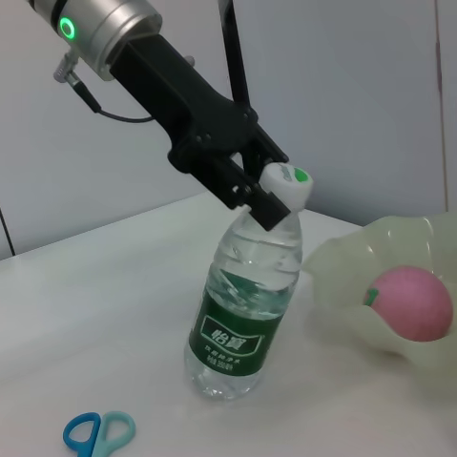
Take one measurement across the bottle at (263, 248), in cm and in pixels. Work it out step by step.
Physical size ~ 17.9 cm
Edges: (207, 395), (294, 168)
Size in pixels = sqrt((294 - 207)**2 + (395 - 168)**2) = 243 px
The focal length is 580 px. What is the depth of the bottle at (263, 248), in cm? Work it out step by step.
Distance = focal length * physical size / size in pixels = 580 * 17.9 / 243 = 42.7 cm
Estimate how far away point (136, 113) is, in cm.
86.4
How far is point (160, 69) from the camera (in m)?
0.37
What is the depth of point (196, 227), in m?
0.80
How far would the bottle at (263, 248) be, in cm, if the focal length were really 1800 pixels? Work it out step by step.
Distance = focal length * physical size / size in pixels = 1800 * 17.9 / 243 = 132.6 cm
